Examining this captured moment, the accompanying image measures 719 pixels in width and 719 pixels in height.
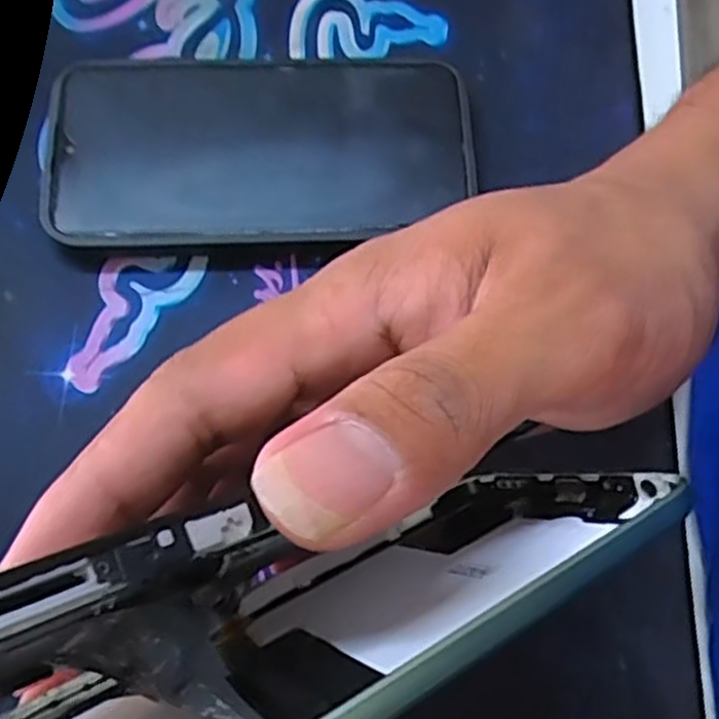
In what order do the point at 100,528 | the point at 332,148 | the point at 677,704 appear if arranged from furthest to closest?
the point at 332,148 > the point at 677,704 > the point at 100,528

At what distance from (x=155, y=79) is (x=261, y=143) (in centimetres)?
4.7

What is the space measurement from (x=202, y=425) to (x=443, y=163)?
0.18m

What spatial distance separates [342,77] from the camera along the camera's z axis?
0.975ft

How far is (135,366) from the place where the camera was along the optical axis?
272mm

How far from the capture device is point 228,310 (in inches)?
11.04

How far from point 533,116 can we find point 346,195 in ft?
0.29

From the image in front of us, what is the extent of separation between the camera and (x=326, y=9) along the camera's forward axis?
320mm

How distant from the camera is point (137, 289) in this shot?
27.9cm

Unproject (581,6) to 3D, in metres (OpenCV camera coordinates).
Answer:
(0.095, -0.151, 0.328)

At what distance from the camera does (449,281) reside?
15.1 cm

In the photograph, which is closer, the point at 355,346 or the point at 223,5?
the point at 355,346

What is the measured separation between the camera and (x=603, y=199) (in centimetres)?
16.2

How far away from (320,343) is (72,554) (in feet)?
0.22

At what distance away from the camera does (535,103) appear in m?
0.31

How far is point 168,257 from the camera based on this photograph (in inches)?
11.14

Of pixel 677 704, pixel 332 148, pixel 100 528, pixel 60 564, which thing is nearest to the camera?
pixel 60 564

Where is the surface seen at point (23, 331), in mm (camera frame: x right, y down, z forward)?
(-120, -10, 273)

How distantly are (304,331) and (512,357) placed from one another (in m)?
0.04

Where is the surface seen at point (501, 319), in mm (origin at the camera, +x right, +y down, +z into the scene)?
(25, -7, 133)

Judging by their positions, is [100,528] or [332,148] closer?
[100,528]

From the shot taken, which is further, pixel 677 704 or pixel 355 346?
pixel 677 704

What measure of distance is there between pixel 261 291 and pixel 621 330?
0.17 m
